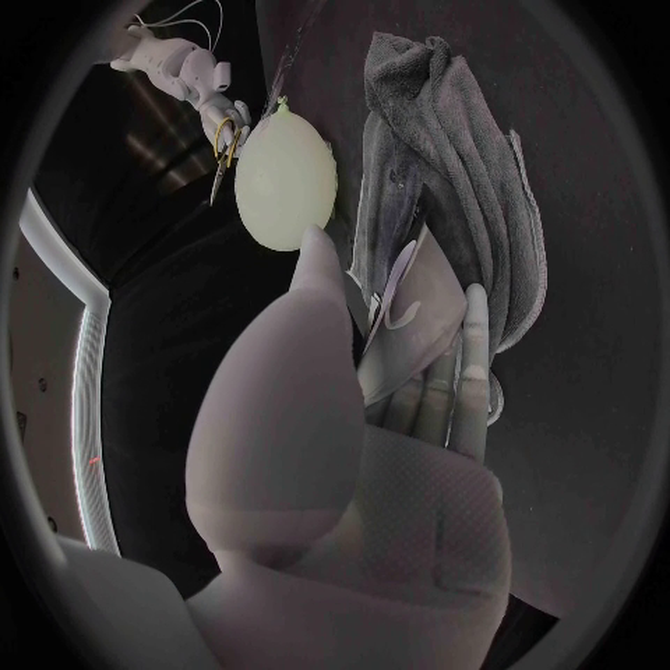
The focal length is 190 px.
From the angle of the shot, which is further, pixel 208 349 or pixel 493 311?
pixel 208 349

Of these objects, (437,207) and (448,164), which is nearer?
(448,164)

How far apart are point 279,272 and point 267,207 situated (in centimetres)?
65.0

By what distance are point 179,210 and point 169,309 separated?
59.2 centimetres

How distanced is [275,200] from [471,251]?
22.4cm

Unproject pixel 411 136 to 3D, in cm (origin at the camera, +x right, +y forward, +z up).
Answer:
(5.0, 9.5, 10.8)

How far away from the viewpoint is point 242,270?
85.5 cm

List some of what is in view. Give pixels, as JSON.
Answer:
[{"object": "packet", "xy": [395, 309]}]

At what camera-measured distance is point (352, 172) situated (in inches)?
8.49

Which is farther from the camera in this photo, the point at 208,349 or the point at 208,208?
the point at 208,208

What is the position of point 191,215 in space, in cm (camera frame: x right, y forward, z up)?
(-99.5, 97.6, 66.1)

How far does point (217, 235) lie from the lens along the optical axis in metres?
0.942

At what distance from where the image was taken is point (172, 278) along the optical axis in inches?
34.27

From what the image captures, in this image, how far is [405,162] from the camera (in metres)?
0.133

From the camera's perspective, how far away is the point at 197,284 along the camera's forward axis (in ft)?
2.779

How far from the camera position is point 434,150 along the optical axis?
0.296 feet

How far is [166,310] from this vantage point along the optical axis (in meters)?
0.809

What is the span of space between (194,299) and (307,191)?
36.27 inches
